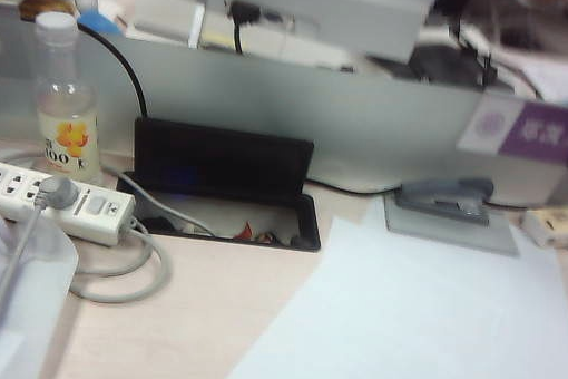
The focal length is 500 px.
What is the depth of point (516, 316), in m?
0.61
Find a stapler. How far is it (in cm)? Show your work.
Pixel: (450, 198)
Edge pixels: (397, 190), (483, 201)
Apparent span = √((483 - 397)² + (201 - 190)²) = 87 px
Physical span ≈ 11.7 cm
Distance = focal length × physical span / apparent span = 500 × 11.7 / 87 = 67.2 cm
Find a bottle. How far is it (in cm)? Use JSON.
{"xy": [65, 98], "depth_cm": 54.4}
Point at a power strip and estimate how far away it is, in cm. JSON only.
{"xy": [99, 215], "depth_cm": 55.2}
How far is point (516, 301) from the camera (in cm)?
62.9
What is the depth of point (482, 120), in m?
0.67
